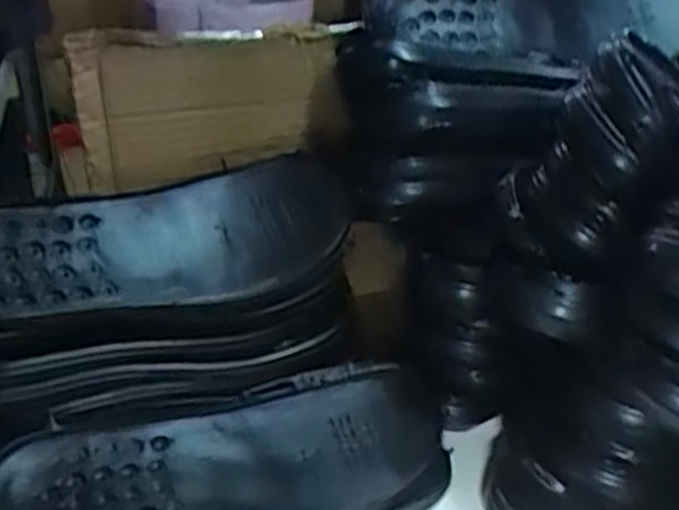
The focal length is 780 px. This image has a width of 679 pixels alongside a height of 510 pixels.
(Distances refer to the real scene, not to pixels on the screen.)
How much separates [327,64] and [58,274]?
10.51 inches

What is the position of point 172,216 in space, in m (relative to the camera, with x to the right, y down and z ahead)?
(-0.119, -0.027, 0.565)

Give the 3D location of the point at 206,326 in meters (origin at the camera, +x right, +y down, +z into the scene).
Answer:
(-0.091, 0.049, 0.537)

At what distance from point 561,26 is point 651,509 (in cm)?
37.7

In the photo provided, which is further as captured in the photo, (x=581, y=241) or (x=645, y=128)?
(x=581, y=241)

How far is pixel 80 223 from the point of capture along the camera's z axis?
0.54 meters

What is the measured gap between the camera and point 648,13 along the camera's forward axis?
25.32 inches

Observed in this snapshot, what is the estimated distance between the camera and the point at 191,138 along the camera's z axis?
0.64 m

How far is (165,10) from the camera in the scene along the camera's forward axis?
4.052ft

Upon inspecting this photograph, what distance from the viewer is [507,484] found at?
1.741 feet

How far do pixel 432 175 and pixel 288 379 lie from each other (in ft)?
0.59

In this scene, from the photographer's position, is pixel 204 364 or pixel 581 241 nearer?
pixel 581 241

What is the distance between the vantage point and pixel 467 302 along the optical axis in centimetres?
52.4

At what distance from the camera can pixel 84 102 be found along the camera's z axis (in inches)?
23.75

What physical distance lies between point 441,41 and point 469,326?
8.65 inches

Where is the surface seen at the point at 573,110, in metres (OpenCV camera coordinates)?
(0.132, -0.081, 0.435)

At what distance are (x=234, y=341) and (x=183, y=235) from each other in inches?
3.32

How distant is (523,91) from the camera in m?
0.56

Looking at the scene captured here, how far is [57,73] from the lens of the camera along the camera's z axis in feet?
3.96

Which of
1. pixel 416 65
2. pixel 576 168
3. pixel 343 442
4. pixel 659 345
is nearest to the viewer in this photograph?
pixel 659 345

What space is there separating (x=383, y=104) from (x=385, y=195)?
0.220ft

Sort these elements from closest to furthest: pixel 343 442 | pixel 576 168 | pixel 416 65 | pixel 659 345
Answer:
pixel 659 345
pixel 576 168
pixel 343 442
pixel 416 65

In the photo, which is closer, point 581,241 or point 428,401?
point 581,241
